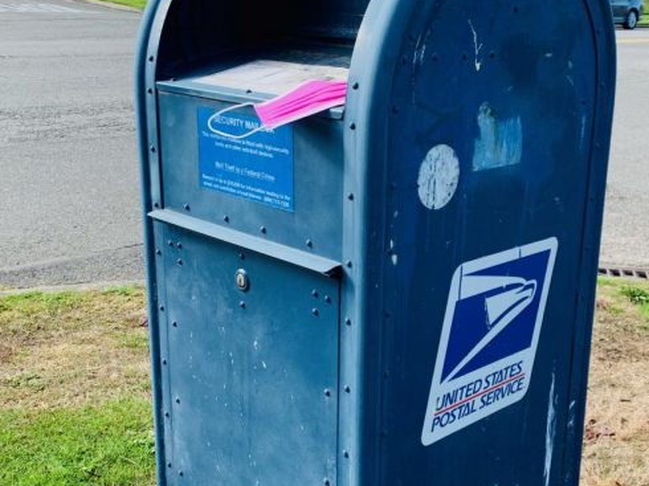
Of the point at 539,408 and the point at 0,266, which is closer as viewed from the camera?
the point at 539,408

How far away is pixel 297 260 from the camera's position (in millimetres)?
2037

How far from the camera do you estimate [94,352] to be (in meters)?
4.56

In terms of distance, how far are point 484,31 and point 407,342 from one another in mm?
681

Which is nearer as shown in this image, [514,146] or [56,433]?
[514,146]

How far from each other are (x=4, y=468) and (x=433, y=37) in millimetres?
2454

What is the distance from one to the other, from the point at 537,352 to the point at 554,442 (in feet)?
1.06

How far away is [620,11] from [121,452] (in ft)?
94.1

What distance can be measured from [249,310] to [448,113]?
0.66 metres

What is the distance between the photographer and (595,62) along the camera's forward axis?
2.34m

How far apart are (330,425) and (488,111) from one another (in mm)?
770

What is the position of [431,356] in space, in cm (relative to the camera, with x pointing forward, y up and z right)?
(211, -25, 24)

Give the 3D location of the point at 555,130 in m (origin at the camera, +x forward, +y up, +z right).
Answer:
(2.27, 0.27, 0.55)

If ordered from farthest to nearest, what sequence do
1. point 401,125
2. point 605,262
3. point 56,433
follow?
1. point 605,262
2. point 56,433
3. point 401,125

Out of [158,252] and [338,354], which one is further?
[158,252]

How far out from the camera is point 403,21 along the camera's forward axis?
182 cm

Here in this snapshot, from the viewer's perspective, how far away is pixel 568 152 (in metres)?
2.33

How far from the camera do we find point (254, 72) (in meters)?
2.31

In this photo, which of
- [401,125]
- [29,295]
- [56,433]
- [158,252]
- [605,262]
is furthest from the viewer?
[605,262]

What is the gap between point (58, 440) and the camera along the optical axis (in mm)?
3722

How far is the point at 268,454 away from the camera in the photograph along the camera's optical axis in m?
2.30

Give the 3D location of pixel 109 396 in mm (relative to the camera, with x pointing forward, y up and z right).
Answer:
(4094, -650, -906)

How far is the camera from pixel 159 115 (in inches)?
92.7
